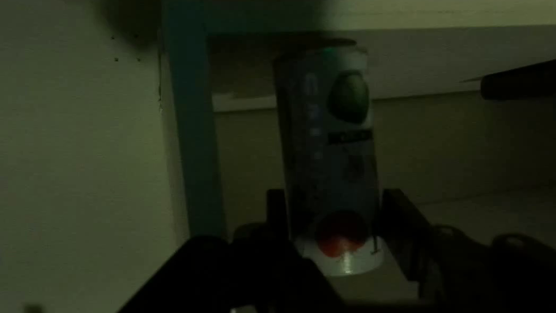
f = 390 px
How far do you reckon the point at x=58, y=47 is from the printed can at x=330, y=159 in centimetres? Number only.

44

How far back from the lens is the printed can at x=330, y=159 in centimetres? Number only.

15

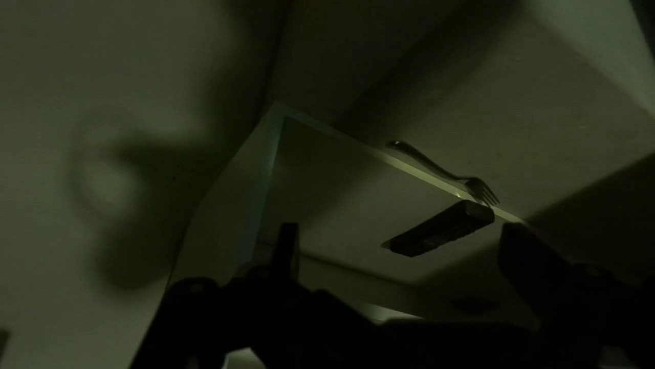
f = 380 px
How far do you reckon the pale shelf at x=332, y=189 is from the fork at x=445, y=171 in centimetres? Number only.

15

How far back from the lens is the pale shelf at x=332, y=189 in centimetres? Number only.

52

